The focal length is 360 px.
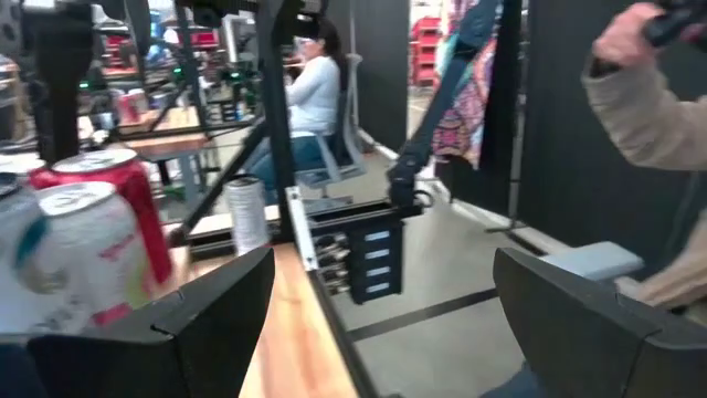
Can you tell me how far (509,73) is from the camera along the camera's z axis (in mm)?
2055

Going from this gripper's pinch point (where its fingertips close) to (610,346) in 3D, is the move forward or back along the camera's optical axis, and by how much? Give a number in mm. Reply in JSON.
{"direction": "back", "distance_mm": 45}

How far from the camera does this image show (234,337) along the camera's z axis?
7.9 cm

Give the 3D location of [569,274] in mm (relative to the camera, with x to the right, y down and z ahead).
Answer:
(51, 17, 84)

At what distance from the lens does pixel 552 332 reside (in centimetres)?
8.0

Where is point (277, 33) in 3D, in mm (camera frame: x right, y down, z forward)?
(-55, -119, 252)

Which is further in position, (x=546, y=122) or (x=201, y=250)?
(x=546, y=122)

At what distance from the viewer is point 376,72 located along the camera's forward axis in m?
3.465

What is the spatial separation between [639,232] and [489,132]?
0.982 meters

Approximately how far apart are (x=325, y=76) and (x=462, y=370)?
1.522 meters

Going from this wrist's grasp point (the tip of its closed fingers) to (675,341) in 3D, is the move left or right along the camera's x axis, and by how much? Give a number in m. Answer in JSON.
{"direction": "right", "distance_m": 0.040}

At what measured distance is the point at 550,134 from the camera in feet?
6.445

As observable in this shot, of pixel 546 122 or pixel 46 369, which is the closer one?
pixel 46 369

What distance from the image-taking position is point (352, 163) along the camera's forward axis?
7.238 feet

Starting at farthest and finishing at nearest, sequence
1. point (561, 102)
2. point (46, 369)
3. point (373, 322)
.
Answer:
point (561, 102)
point (373, 322)
point (46, 369)

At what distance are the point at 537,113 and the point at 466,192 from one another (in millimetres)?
810

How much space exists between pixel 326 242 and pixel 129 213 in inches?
20.34

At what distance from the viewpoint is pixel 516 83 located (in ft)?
6.689

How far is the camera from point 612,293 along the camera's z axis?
7.4 cm

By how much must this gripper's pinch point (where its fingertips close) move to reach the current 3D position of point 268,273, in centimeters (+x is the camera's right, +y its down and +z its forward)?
(-3.5, 0.1, -0.8)

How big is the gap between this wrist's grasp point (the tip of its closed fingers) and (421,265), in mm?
2004

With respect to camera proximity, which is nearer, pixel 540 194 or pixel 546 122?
pixel 546 122

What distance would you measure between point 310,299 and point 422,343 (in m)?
1.142

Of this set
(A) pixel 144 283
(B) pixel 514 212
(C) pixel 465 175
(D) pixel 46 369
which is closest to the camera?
(D) pixel 46 369

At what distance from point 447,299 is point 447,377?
46.9 centimetres

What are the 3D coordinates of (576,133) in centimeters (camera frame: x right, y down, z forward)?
(114.1, -35.5, 183.6)

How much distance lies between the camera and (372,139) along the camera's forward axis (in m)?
3.809
